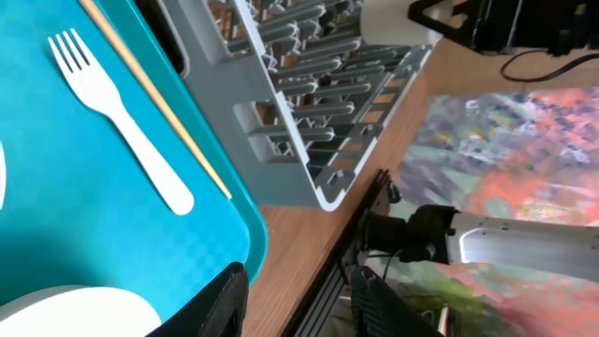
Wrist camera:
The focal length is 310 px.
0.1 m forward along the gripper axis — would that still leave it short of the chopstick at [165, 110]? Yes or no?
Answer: Yes
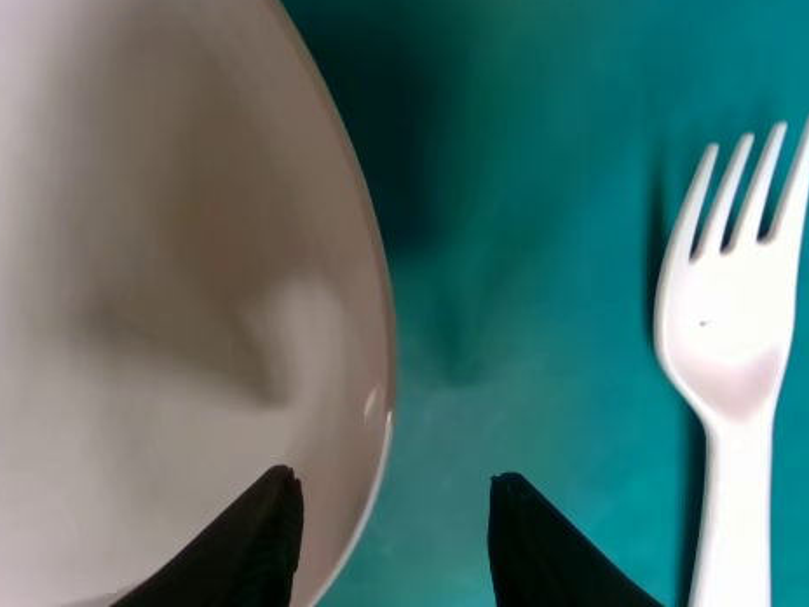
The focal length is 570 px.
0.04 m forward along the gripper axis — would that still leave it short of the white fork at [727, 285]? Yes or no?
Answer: No
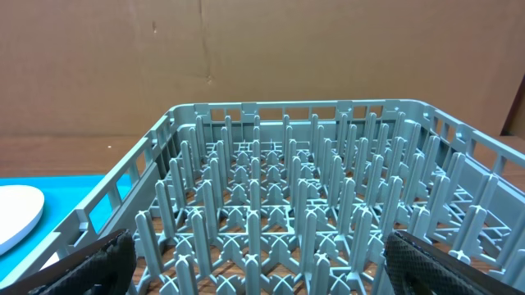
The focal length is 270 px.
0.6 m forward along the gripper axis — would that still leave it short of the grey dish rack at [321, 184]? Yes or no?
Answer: No
